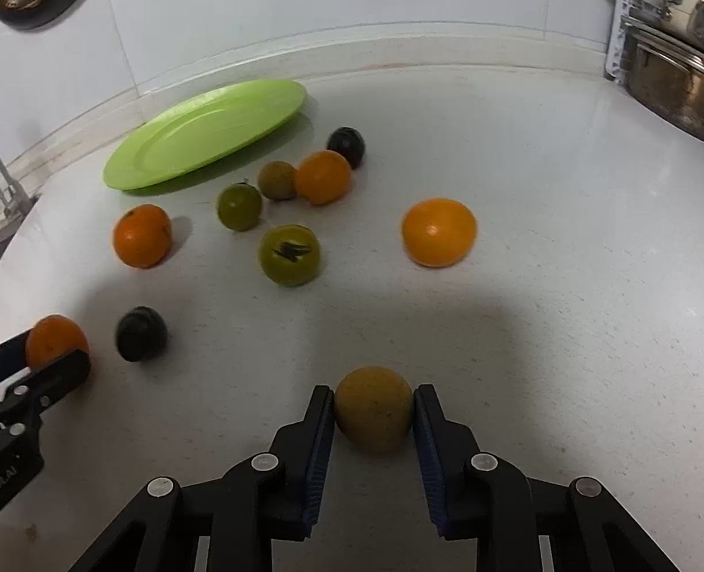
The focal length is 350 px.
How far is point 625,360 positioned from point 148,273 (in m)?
0.26

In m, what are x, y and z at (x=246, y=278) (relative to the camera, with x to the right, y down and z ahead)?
(-0.055, -0.004, 0.179)

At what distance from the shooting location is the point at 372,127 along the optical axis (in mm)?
276

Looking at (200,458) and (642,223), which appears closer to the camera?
(200,458)

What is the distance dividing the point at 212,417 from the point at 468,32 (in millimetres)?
505

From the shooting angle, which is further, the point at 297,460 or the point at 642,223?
the point at 642,223

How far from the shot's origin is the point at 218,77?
372 millimetres

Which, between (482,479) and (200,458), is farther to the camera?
(200,458)

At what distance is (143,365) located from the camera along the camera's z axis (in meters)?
0.15

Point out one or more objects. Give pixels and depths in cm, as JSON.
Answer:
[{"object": "dull yellow-brown fruit", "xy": [374, 413], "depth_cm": 9.9}]

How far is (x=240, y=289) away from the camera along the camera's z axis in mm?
175

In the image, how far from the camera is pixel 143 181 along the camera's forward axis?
0.789 ft

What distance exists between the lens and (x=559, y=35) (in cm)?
36.3

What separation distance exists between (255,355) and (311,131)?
0.692 feet

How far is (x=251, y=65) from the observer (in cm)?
37.0

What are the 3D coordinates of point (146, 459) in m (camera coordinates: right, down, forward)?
(-0.090, 0.073, 0.120)

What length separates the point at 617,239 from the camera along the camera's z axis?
168 millimetres

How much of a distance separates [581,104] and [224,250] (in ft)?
1.32
